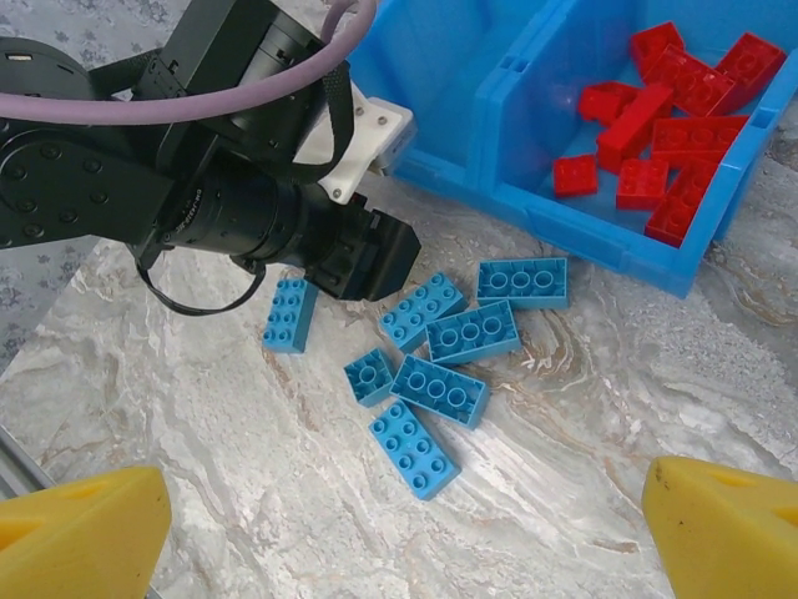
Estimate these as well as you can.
Q1. How do I get my jaws over to the bright blue bin at (525, 69)? Need all three directions.
A. right by 3.2 in, up by 2.9 in, forward by 10.9 in
B. left by 3.2 in, up by 2.9 in, forward by 10.9 in
C. right by 3.2 in, down by 2.9 in, forward by 10.9 in
D. left by 3.2 in, down by 2.9 in, forward by 10.9 in
A1. A.

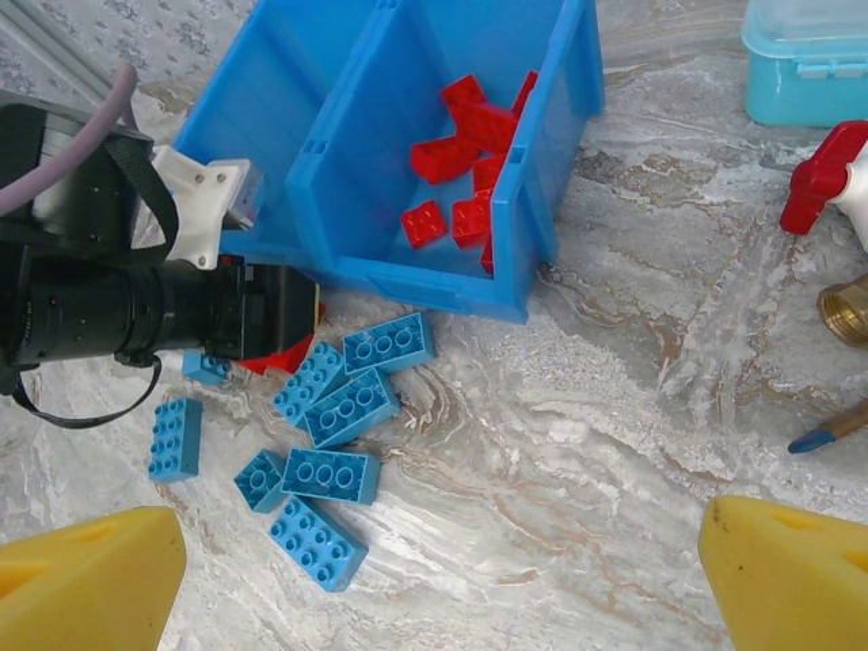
Q2. How do I get my jaws over to the bright blue bin at (330, 129)? Need all three directions.
A. right by 2.8 in, down by 1.6 in, forward by 12.4 in
B. left by 2.8 in, down by 1.6 in, forward by 12.4 in
C. right by 2.8 in, up by 1.6 in, forward by 12.4 in
D. left by 2.8 in, up by 1.6 in, forward by 12.4 in
A2. D.

